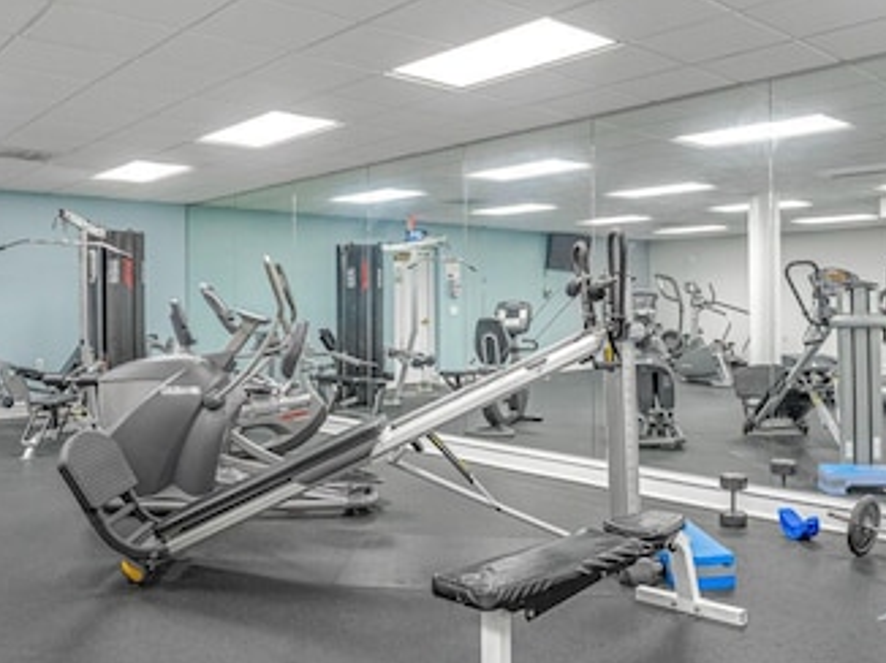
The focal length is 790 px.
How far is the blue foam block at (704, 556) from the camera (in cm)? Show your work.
Opposite edges: (658, 557), (736, 557)
Real size ≈ 33.4 cm
Size in the image = 736 − 658 = 78 px
Depth = focal length × real size / size in the image = 790 × 33.4 / 78 = 338.3 cm
